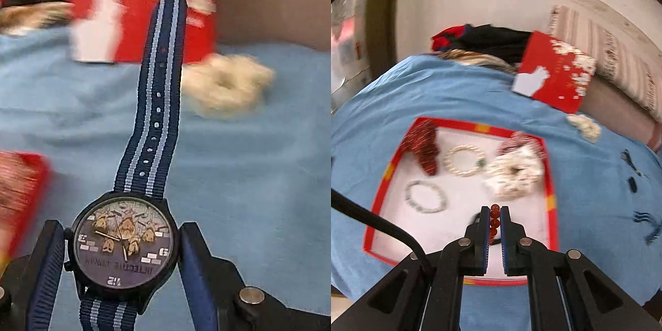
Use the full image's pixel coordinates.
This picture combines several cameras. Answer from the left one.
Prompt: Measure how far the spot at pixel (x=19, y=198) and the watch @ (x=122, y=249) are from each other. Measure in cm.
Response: 25.5

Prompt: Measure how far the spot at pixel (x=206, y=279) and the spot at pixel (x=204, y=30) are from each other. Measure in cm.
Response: 42.7

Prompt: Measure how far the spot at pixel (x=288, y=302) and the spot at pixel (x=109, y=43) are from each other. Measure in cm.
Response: 44.4

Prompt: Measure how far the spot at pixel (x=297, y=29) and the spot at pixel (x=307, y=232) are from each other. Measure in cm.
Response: 35.8

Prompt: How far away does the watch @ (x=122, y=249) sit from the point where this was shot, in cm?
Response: 10.9

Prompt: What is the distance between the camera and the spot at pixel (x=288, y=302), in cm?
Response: 24.7

